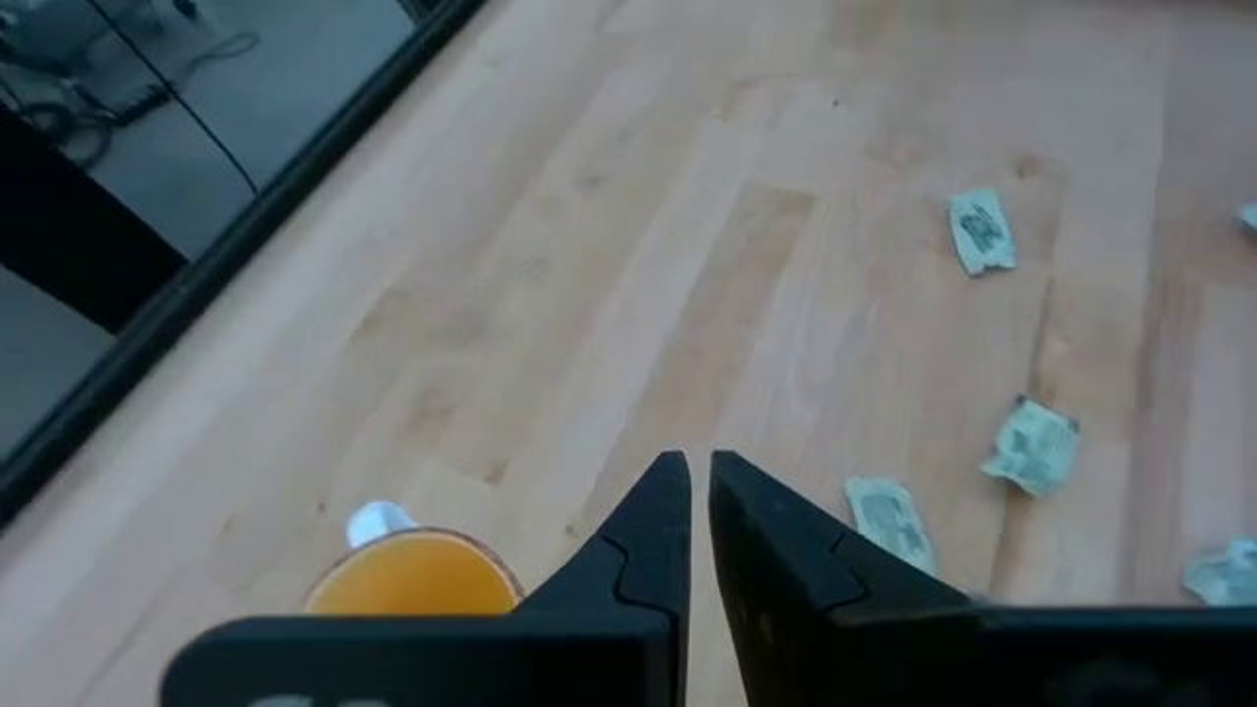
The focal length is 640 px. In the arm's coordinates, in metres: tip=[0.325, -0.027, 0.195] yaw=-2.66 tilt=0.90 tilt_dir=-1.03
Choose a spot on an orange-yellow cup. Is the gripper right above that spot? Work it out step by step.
Orange-yellow cup: pixel (417, 570)
Where the gripper would land: (689, 639)
Gap right in the picture ~ -0.095 m
Gap up in the picture ~ 0.011 m
Picture right, in the arm's axes = (cos(yaw), sin(yaw)) = (cos(-2.66), sin(-2.66)) = (-0.886, -0.463)
Picture up, in the arm's axes = (-sin(yaw), cos(yaw)) = (0.463, -0.886)
Move = gap right * picture right + gap up * picture up = -0.095 * (-0.886, -0.463) + 0.011 * (0.463, -0.886) = (0.089, 0.034) m
Goal = tip + move = (0.325, -0.027) + (0.089, 0.034) = (0.414, 0.007) m
Distance to move = sqrt(0.089**2 + 0.034**2) = 0.095 m
Lined up (within 0.02 m)? 0.095 >= 0.02, so no
